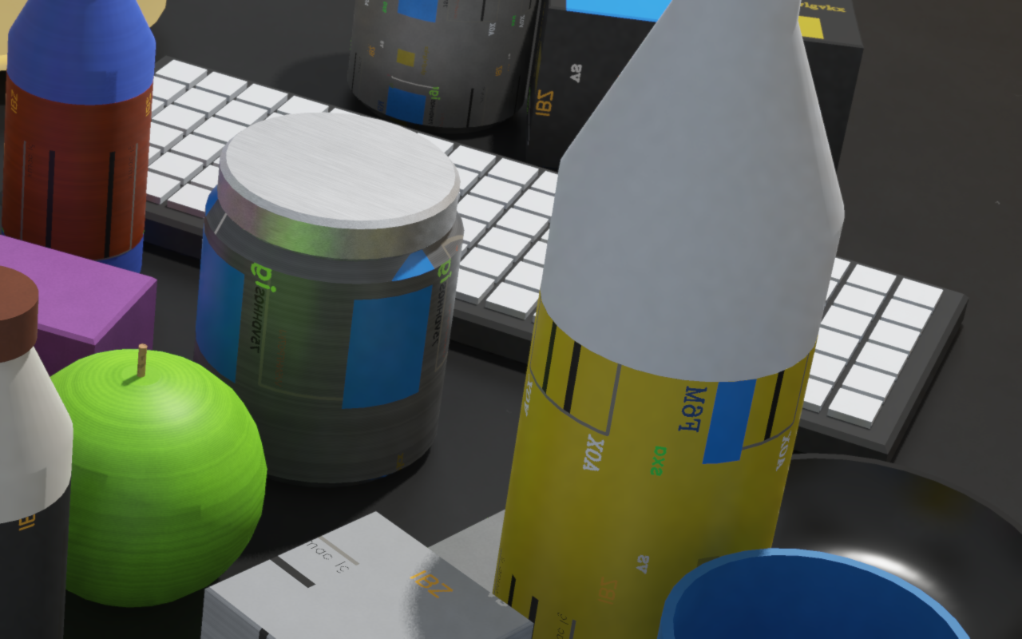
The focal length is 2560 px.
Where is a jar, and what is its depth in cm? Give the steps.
Position in the image: (331, 291)
Edges: (298, 485), (349, 114)
Apparent span = sqrt((349 - 298)^2 + (485 - 114)^2) = 374 px
Real span ≈ 12.6 cm
Distance from the camera = focal length * real span / apparent span = 2560 * 12.6 / 374 = 86.2 cm
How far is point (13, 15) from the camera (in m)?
1.134
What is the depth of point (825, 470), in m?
0.863
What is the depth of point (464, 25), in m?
1.066
